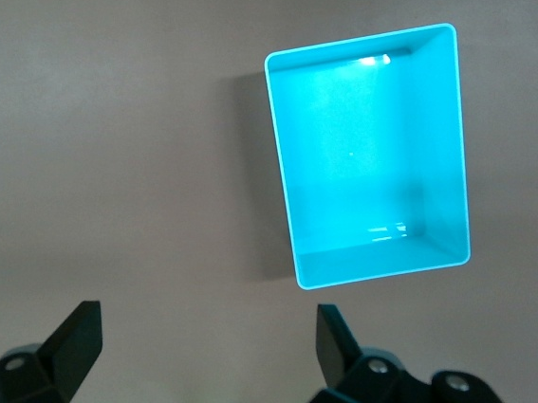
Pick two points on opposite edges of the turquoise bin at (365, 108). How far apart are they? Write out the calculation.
Real size ≈ 25.1 cm
Edge pixels: (281, 170), (462, 143)
Size in pixels = sqrt((462 - 281)^2 + (170 - 143)^2) = 183 px
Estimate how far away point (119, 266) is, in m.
0.610
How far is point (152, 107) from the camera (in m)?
0.568
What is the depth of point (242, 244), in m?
0.603
